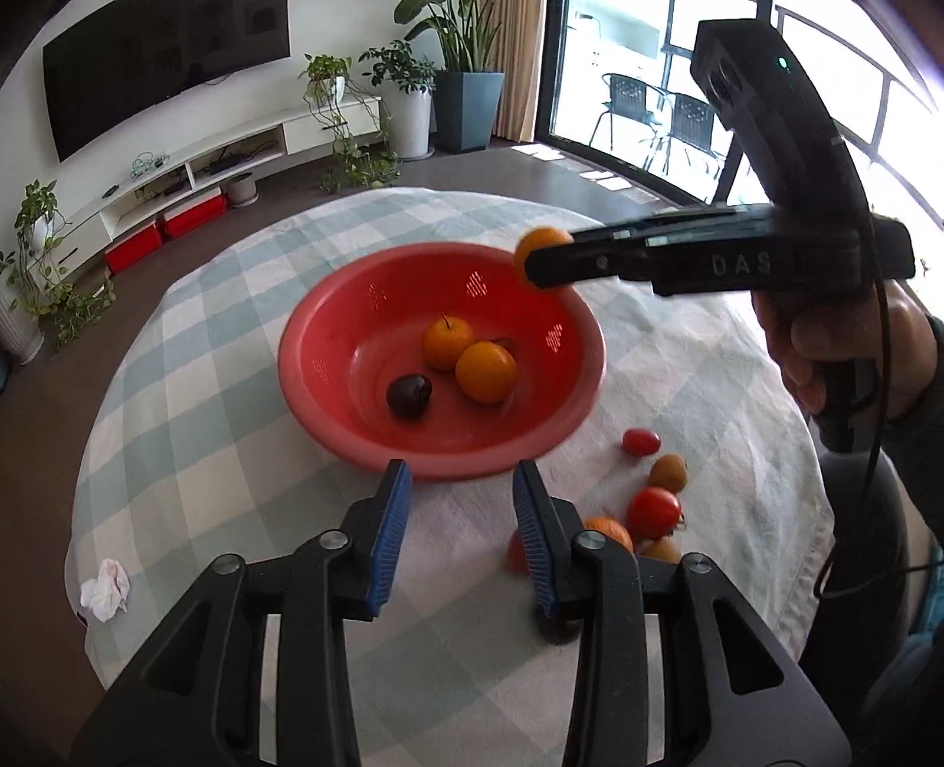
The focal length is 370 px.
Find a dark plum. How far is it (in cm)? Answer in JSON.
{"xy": [409, 397], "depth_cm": 22.2}
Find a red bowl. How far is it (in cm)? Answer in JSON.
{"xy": [331, 331], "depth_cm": 24.0}
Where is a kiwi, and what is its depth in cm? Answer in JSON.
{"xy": [668, 472], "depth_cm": 19.4}
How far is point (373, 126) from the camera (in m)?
1.541
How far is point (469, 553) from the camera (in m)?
0.184
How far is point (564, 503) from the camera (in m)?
0.095
